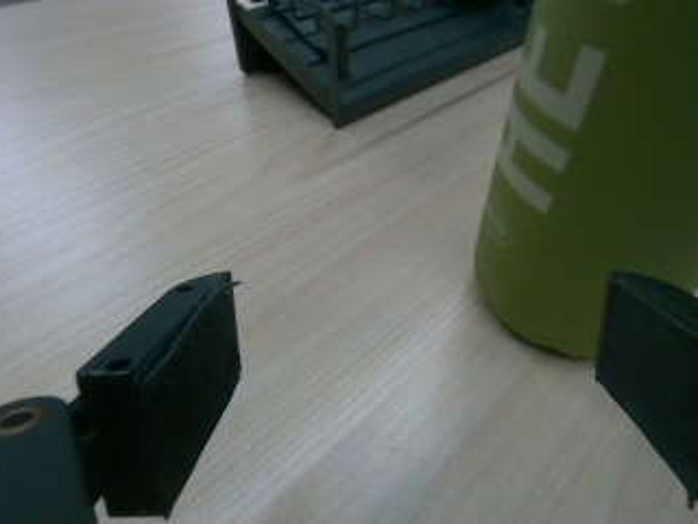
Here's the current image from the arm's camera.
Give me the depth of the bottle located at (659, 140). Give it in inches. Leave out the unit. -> 3.7
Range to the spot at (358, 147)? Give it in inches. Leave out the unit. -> 9.8
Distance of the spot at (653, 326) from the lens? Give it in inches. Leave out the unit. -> 3.0
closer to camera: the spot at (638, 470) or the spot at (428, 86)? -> spot at (638, 470)
